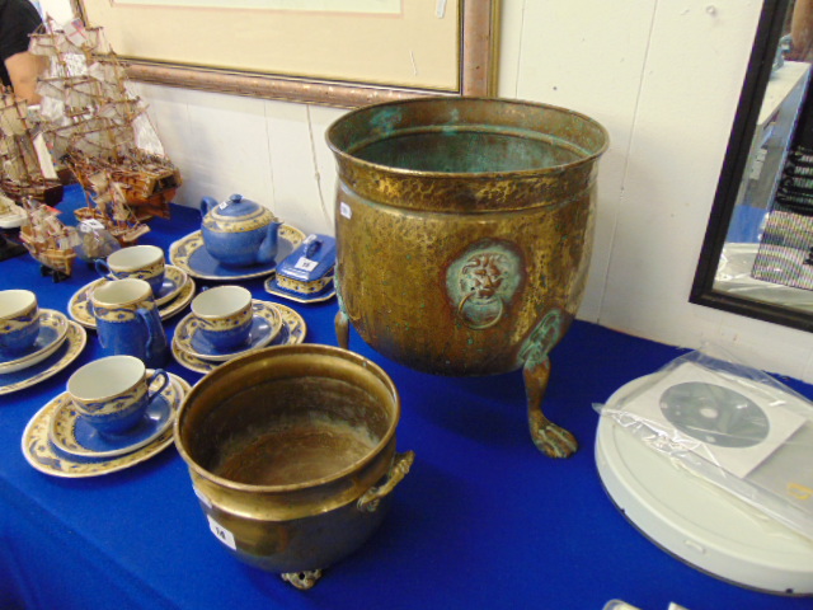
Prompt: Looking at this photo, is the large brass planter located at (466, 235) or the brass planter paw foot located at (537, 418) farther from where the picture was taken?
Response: Farther: the brass planter paw foot

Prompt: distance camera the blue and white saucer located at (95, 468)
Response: Maybe 94.4 cm.

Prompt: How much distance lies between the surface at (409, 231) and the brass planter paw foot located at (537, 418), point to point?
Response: My estimate is 27.6 cm.

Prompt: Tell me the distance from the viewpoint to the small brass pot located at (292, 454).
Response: Its depth is about 96.8 cm.

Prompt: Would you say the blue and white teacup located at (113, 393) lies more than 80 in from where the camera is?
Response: no

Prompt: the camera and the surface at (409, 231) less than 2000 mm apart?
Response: yes

